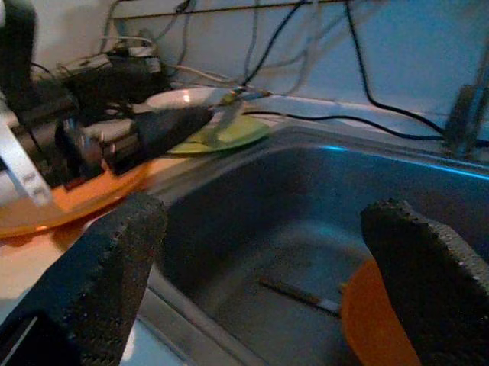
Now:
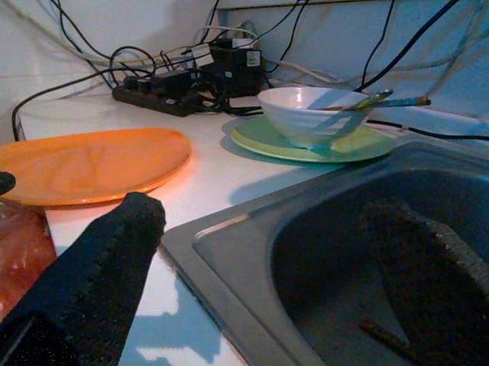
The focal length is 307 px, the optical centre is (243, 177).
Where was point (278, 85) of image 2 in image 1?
[178, 87]
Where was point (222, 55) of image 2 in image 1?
[121, 64]
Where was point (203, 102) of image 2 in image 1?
[106, 111]
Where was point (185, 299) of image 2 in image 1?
hidden
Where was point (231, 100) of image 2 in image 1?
[135, 106]
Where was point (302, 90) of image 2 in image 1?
[189, 92]
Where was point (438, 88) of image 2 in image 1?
[304, 80]
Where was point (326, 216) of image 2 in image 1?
[210, 194]
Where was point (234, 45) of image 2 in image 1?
[131, 53]
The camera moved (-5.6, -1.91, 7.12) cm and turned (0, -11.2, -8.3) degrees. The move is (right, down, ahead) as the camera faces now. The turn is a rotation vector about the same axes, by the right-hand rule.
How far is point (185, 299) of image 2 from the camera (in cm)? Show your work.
In image 1: hidden, so can't triangulate
Depth by eye ≈ 19.5 cm
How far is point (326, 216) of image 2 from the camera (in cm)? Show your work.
In image 1: (210, 194)
Lens distortion: small
Corrected for the turn = (210, 194) rotated by (0, 11.2, 8.3) degrees = (268, 193)
Parallax in x = 268 - 326 = -58 px
Pixels from centre = 268 - 243 = 25 px
Depth = (focal length × move right - pixels from centre × move ahead) / parallax = (307 × (-5.6) - 25 × 7.12) / (-58) = (-1719.2 - 178) / (-58) = -1897.2 / (-58) = 32.7 cm
